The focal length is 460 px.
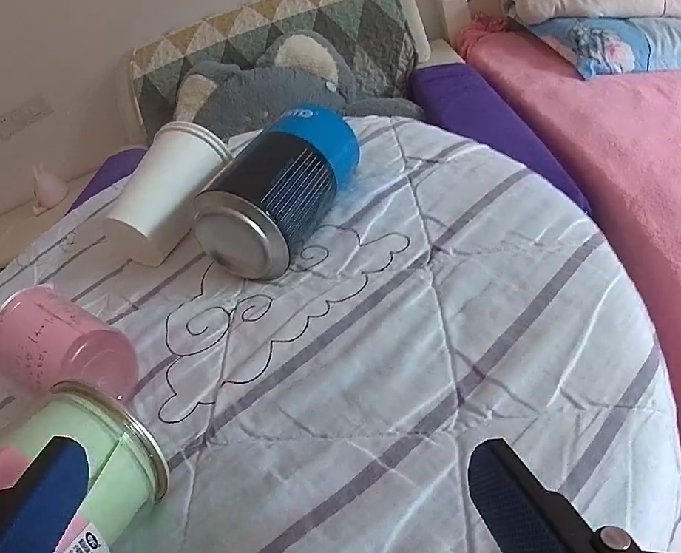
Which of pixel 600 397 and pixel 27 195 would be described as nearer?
pixel 600 397

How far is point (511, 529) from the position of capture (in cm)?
8.3

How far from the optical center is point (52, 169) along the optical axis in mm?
1282

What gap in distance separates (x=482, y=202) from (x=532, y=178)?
1.90 inches

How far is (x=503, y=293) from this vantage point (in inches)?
8.06

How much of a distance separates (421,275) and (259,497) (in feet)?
0.43

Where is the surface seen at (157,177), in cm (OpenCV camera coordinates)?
(-12.5, -7.1, 29.3)

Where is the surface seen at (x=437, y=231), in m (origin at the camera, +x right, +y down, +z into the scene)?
(0.055, -0.026, 0.252)

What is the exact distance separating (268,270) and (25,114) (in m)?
1.42

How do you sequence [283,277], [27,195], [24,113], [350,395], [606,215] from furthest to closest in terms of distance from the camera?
[27,195] → [24,113] → [606,215] → [283,277] → [350,395]

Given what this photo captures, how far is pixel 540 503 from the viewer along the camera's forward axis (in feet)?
0.25

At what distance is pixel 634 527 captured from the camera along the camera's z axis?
11.4 centimetres

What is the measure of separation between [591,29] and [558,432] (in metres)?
0.93

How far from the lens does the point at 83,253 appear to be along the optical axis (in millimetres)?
354

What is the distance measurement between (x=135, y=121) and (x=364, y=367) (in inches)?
41.15

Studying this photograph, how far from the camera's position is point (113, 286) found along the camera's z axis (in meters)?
0.30

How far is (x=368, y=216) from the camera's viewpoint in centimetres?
27.6

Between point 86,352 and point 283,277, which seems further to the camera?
point 283,277

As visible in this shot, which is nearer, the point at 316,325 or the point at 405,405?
the point at 405,405

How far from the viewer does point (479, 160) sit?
0.30 meters

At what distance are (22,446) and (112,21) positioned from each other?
1278 mm

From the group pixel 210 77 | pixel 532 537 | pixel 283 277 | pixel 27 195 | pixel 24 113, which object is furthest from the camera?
pixel 27 195

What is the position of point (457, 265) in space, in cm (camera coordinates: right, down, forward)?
(5.9, -0.6, 22.7)
